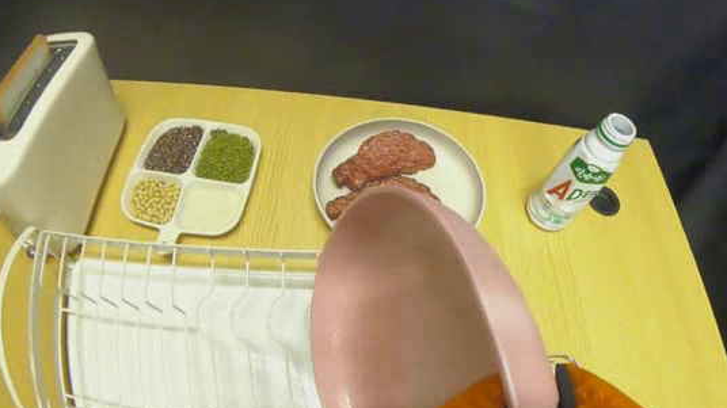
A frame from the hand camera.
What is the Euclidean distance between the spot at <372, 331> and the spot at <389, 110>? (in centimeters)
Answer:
46.1 cm.
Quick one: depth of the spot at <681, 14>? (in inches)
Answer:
17.9 in.
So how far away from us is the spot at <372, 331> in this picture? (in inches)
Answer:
9.7 in.
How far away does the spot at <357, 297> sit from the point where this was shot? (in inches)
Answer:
10.0 in.
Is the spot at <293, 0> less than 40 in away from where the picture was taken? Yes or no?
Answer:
Yes.
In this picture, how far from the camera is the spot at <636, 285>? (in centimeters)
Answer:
48.6 cm.
